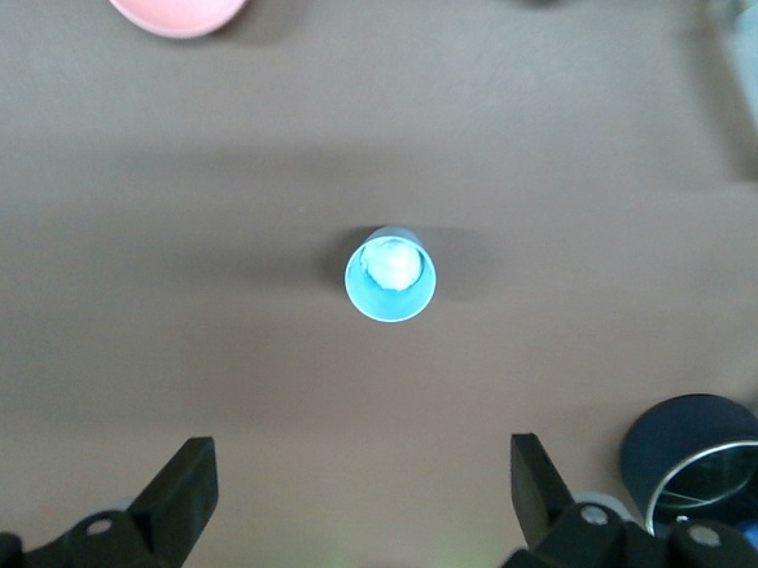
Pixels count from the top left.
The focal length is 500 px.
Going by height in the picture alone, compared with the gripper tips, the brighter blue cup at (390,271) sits higher.
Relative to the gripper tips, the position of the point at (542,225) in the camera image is higher.
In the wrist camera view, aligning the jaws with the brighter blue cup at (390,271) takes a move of 0.3 inches to the right and 0.4 inches up.
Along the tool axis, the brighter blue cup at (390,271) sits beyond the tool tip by 12.8 inches.
